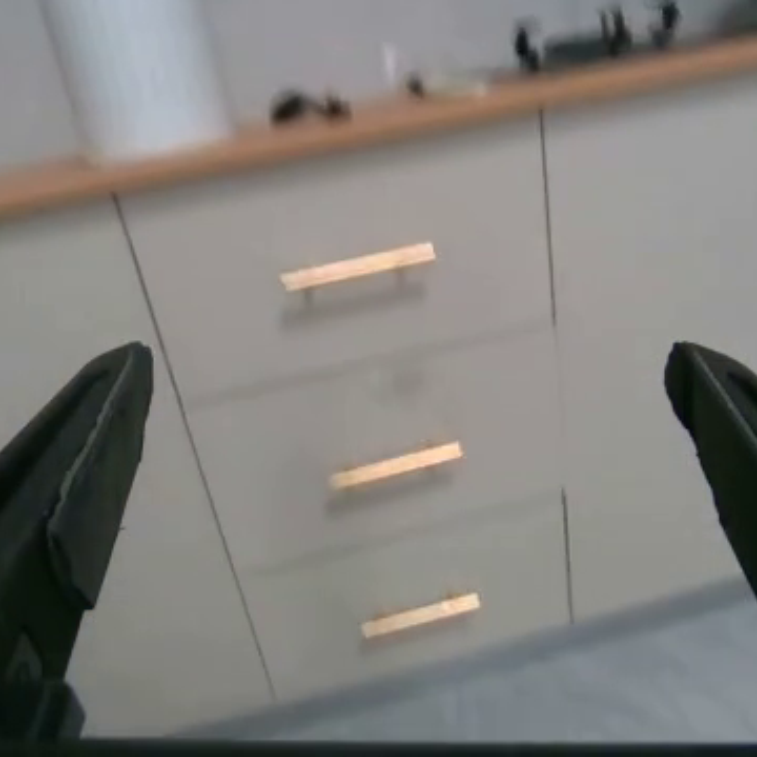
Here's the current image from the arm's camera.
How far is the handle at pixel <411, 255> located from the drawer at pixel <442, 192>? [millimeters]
Best guess: 71 millimeters.

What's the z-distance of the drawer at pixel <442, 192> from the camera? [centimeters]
Roughly 70.2 centimeters from the viewpoint.

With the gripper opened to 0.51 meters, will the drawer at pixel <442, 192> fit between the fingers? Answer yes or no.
Yes

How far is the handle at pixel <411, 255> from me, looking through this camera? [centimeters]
71.5 centimeters.

